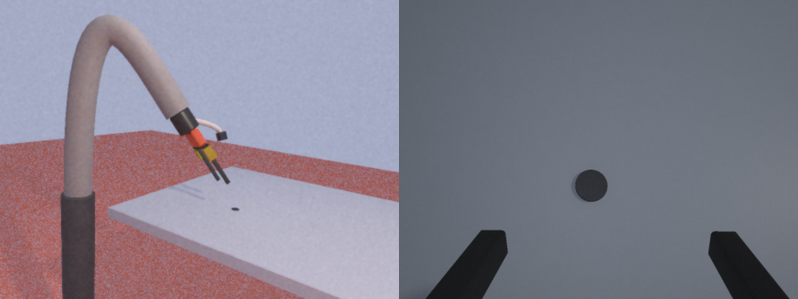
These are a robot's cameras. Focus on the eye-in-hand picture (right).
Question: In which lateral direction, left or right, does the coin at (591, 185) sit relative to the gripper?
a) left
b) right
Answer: a

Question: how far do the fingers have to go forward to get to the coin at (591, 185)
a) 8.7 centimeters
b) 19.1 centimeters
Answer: a

